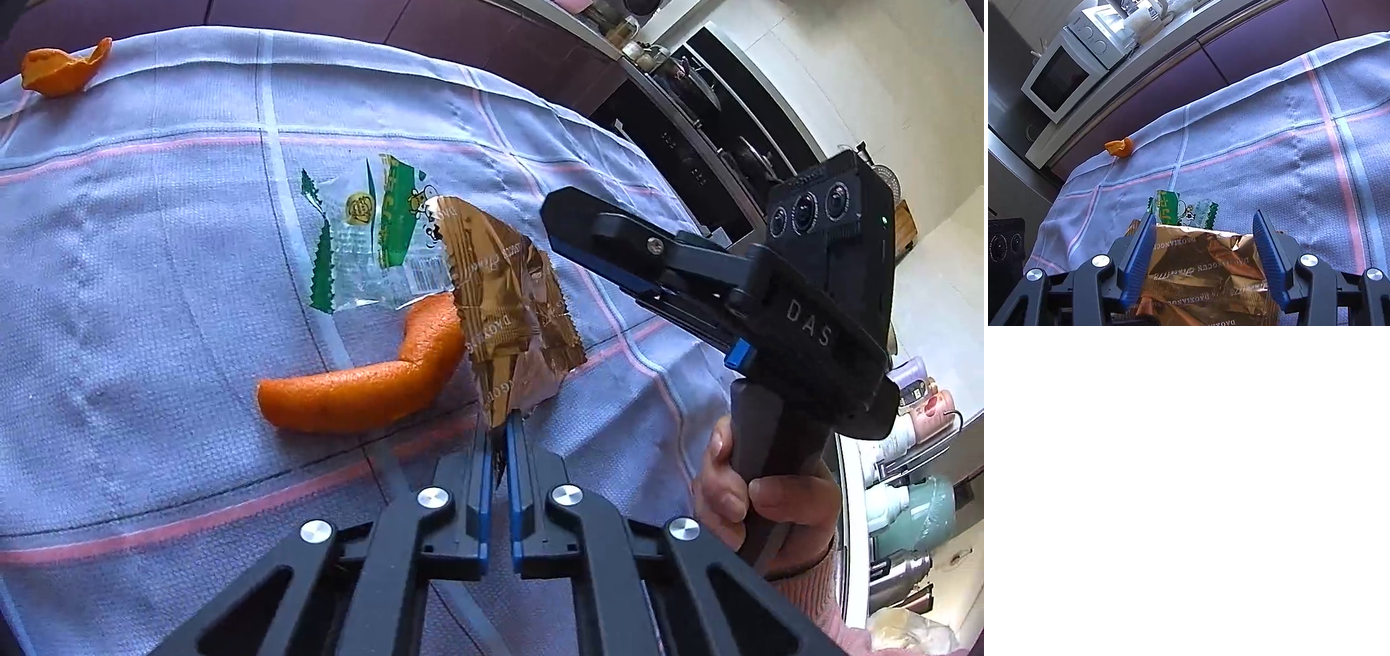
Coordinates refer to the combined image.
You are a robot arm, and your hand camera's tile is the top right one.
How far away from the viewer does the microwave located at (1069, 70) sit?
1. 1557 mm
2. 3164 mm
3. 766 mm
3
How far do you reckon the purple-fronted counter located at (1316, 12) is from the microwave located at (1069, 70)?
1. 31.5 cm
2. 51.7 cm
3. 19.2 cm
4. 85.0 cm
4
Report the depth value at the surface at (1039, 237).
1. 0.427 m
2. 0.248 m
1
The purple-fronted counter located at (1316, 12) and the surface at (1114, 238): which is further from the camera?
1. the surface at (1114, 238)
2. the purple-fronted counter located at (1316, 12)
2
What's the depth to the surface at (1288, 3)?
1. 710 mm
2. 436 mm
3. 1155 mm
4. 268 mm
2
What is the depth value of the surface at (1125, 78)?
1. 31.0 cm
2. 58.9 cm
2
